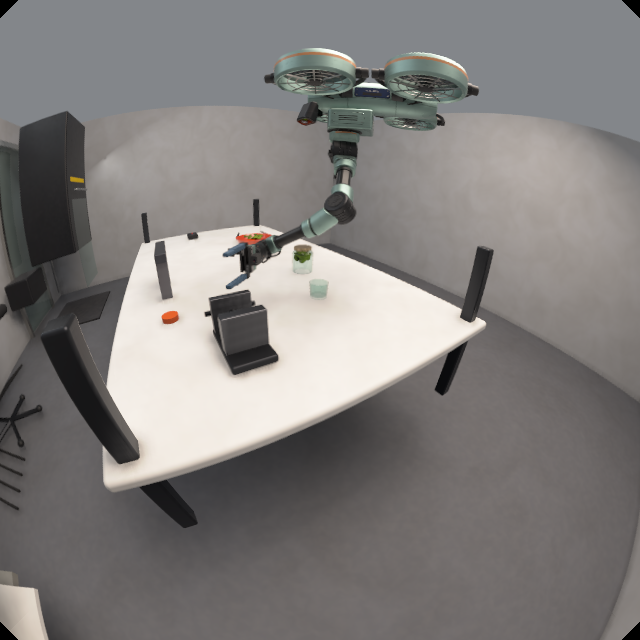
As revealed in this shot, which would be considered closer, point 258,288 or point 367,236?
point 258,288

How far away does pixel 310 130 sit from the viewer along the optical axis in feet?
12.995

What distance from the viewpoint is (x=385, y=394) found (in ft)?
5.260

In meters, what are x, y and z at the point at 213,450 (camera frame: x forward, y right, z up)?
(0.431, -0.201, -0.246)

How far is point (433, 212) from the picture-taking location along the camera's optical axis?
3.132 meters

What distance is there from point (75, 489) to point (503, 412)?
8.495ft

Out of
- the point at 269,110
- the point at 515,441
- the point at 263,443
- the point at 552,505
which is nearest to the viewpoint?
the point at 263,443

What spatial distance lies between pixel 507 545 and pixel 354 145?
180.5cm

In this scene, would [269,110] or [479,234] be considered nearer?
[479,234]

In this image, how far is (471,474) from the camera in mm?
1048

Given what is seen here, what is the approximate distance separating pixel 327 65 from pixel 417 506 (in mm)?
1633

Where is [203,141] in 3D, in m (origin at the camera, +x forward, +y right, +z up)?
(3.161, -1.794, 2.749)

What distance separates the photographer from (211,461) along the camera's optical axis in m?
0.423

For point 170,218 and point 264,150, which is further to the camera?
point 264,150

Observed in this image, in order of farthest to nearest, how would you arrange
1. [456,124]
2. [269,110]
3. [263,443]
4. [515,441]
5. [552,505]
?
[269,110], [456,124], [515,441], [552,505], [263,443]

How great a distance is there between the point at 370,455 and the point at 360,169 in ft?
14.213

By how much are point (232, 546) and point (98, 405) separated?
896 mm

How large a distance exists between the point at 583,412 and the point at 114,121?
20.648 feet

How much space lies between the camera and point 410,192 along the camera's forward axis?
10.963 ft

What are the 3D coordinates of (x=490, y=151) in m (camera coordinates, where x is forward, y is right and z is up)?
(2.160, 1.953, 1.930)

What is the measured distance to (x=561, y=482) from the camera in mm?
853

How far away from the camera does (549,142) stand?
5.027ft

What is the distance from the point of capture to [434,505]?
36.53 inches
